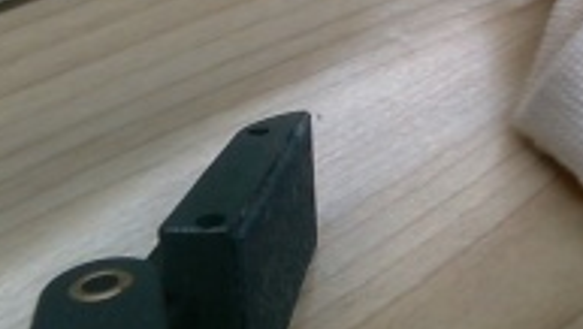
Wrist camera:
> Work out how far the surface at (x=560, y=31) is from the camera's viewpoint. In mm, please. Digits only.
103
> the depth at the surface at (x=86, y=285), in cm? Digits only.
6.8
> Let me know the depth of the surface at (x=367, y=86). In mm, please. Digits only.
126
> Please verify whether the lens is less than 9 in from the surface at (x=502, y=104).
Yep
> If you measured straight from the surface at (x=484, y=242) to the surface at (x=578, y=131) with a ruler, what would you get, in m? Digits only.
0.025
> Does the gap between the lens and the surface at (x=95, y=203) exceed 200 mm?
Nope
